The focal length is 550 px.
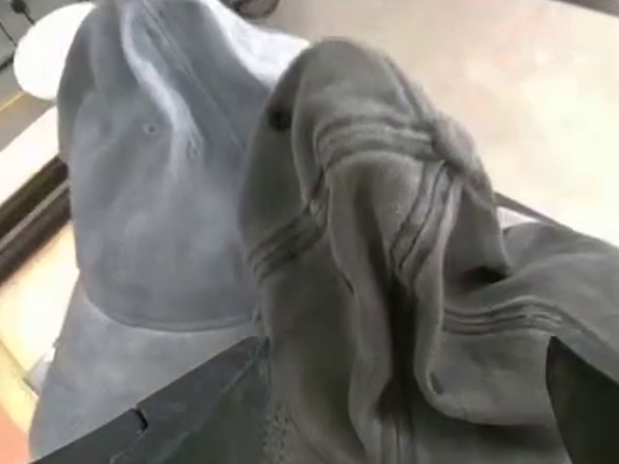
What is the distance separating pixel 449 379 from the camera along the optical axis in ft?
0.48

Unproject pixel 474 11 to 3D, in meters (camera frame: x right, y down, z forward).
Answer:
(0.561, -0.746, 1.852)

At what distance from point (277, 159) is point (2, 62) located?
10.029ft

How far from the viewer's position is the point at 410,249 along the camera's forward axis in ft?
0.48

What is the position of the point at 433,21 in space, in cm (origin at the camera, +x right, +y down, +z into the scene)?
(43.0, -72.1, 189.4)

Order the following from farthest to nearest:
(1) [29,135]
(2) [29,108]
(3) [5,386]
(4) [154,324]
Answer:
1. (2) [29,108]
2. (1) [29,135]
3. (3) [5,386]
4. (4) [154,324]

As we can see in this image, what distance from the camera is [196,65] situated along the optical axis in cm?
22.7

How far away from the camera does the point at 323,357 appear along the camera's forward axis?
0.17 meters

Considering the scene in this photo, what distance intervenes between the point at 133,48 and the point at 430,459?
19.0 cm

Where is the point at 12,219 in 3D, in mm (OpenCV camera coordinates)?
(-316, -13, 625)

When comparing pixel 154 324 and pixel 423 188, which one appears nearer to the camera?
pixel 423 188

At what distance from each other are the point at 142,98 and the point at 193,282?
0.08 meters

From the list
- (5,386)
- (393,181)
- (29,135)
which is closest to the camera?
(393,181)

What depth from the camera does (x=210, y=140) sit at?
0.753ft

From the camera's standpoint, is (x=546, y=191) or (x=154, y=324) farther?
(x=546, y=191)

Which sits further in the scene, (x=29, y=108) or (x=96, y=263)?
(x=29, y=108)

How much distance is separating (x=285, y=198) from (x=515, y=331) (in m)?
0.08

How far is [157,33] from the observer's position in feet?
0.75

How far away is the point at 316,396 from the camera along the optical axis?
6.69 inches

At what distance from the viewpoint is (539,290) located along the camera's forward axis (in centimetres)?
16.0

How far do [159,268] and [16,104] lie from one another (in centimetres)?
264.8

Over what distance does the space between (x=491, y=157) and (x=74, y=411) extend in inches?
55.95

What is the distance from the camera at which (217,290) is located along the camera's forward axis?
0.23m
